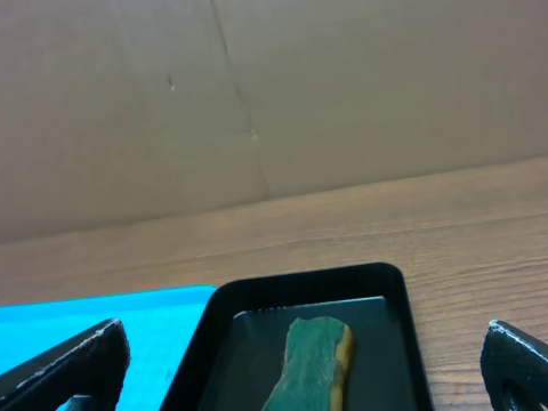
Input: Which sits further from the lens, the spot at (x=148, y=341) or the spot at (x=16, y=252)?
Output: the spot at (x=16, y=252)
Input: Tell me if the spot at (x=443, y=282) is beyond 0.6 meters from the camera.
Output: no
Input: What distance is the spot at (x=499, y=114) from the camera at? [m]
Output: 0.531 meters
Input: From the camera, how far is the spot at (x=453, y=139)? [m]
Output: 0.560 meters
